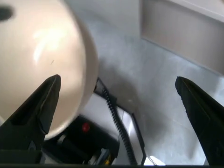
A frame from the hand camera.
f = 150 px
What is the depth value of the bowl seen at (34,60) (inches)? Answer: 8.8 in.
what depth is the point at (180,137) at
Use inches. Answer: 27.9 in.
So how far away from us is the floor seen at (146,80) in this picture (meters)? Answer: 0.757 m.
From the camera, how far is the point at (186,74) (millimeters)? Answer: 719 mm.
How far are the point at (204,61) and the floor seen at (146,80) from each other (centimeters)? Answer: 25.4 cm.
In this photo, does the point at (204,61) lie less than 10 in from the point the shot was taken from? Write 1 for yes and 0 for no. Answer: 0
